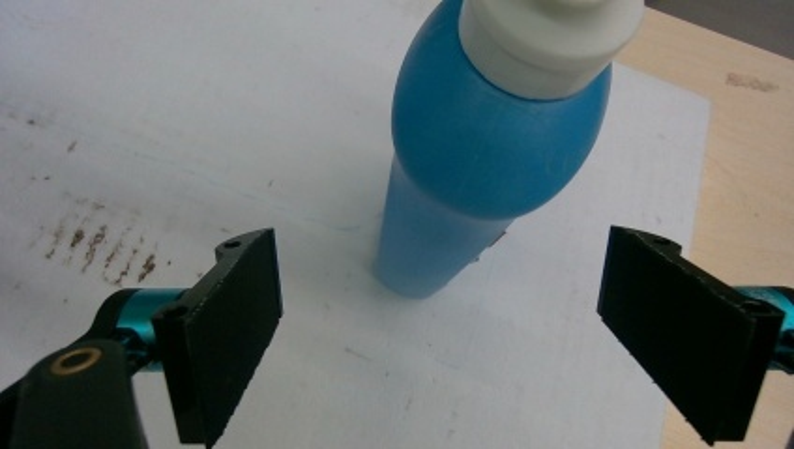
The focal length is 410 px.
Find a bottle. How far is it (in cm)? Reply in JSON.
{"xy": [502, 88], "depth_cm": 8.4}
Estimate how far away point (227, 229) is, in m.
0.248
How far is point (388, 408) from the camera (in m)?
0.227
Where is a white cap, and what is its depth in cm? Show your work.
Position in the image: (542, 43)
Endpoints: (465, 49), (618, 49)
Apparent size = 618 − 465 = 153 px
Real size ≈ 2.8 cm
Depth = focal length × real size ÷ apparent size = 410 × 2.8 ÷ 153 = 7.5 cm
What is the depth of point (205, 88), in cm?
27.5
